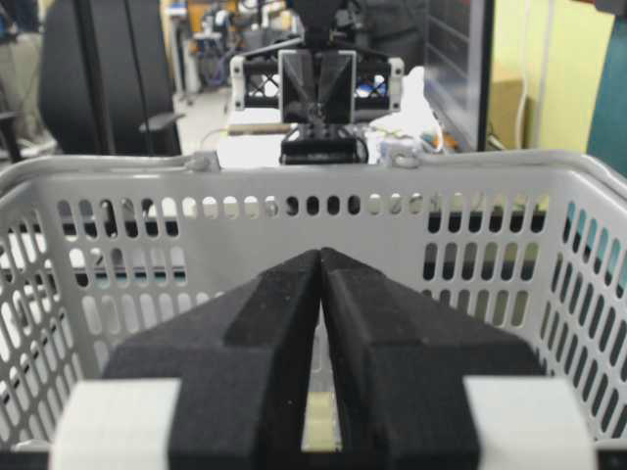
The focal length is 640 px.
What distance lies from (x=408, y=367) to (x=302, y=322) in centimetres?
3.8

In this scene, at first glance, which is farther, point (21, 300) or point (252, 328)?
point (21, 300)

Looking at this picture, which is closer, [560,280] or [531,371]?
[531,371]

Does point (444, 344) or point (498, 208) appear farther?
point (498, 208)

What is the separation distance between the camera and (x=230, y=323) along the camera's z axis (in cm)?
9.6

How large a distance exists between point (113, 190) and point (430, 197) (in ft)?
0.644

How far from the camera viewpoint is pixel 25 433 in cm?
33.5

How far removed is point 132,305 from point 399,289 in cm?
33.8

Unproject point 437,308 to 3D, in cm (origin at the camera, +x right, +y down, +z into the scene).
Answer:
(2.0, 1.0, 10.1)

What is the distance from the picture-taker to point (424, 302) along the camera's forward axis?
0.346ft

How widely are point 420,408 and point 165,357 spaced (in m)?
0.033

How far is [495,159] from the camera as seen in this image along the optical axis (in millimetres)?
387

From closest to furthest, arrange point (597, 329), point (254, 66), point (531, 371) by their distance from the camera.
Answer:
1. point (531, 371)
2. point (597, 329)
3. point (254, 66)

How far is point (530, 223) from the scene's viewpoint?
0.403m

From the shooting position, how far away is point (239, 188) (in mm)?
393

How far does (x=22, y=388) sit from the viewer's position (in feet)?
1.124

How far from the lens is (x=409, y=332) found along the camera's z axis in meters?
0.090

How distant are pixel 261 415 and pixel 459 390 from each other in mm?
24

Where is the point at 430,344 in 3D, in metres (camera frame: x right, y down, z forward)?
(0.016, 0.013, 0.085)

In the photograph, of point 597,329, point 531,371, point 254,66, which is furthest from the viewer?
point 254,66

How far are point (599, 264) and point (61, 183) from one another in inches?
12.60

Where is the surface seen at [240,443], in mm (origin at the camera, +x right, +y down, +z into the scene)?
(-8, 22, 71)

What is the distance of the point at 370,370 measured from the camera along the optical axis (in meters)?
0.081
